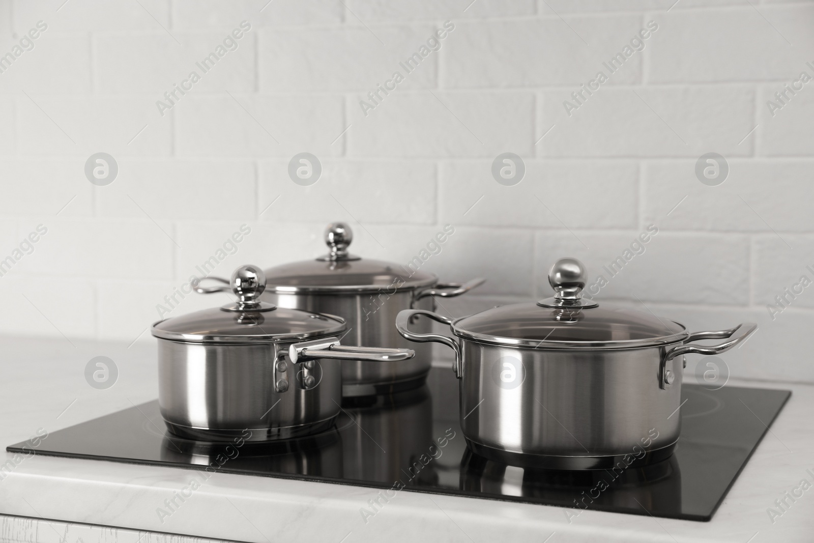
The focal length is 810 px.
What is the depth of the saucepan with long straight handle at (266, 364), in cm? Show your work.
Edges: (157, 353), (415, 353)
True size ≈ 26.7 cm
Size in the image = 415 − 157 = 258 px
Distance = focal length × true size / size in the image = 810 × 26.7 / 258 = 83.8 cm
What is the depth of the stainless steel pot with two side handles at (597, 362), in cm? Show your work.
Edges: (395, 319), (681, 421)
True size ≈ 28.4 cm
Size in the image = √((681 − 395)² + (421 − 319)²) = 304 px
Distance = focal length × true size / size in the image = 810 × 28.4 / 304 = 75.7 cm
